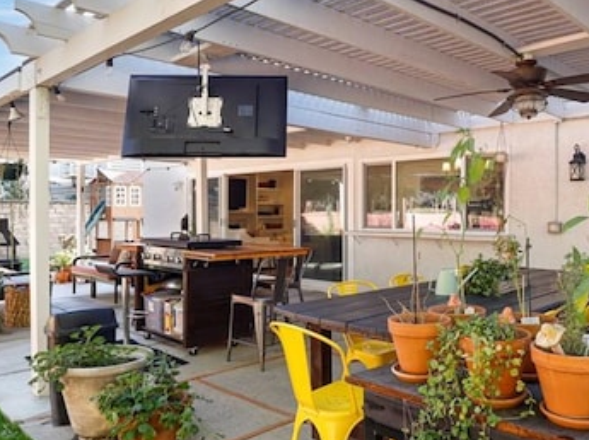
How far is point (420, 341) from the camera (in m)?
1.639
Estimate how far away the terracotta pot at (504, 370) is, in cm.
139.7
